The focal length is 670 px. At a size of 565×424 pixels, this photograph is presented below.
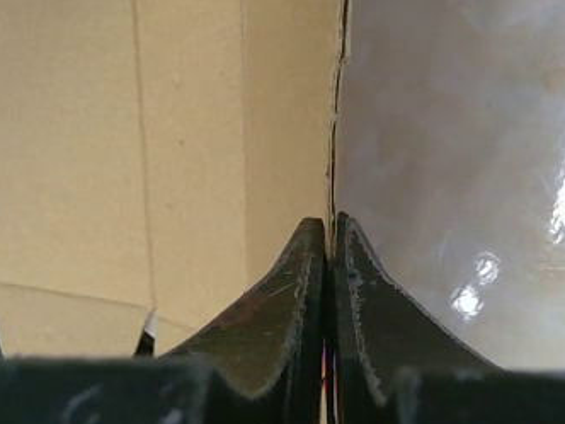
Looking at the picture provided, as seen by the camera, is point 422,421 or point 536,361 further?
point 536,361

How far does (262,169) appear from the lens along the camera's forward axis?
25.6 centimetres

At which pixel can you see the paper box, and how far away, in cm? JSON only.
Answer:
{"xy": [60, 68], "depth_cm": 27.2}

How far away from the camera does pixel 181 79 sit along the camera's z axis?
0.255 meters

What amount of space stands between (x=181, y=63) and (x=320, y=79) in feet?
0.181

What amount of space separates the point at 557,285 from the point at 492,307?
0.084 ft

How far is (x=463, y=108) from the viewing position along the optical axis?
22.6cm

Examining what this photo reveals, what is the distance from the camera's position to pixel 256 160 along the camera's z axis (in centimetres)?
25.6

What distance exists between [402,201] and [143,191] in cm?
10.6

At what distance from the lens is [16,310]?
327 mm

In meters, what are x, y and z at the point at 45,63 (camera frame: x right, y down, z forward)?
(-0.095, -0.060, 0.274)

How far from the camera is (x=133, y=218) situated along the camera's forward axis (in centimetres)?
28.6

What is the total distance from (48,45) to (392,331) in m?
0.228

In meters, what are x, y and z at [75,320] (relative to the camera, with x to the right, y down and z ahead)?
(-0.092, 0.048, 0.317)

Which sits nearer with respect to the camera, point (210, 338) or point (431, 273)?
point (210, 338)

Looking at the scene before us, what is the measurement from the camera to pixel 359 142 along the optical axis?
0.244 metres

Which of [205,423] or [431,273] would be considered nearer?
[205,423]

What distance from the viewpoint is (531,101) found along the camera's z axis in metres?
0.217
